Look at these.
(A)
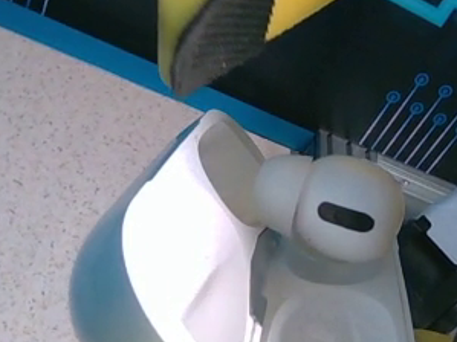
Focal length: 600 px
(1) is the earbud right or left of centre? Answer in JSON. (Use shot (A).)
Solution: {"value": "right"}
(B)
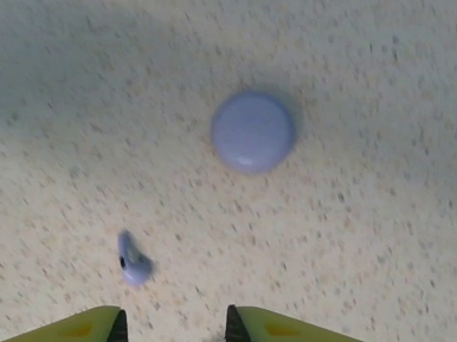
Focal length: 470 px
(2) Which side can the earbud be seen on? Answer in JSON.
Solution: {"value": "left"}
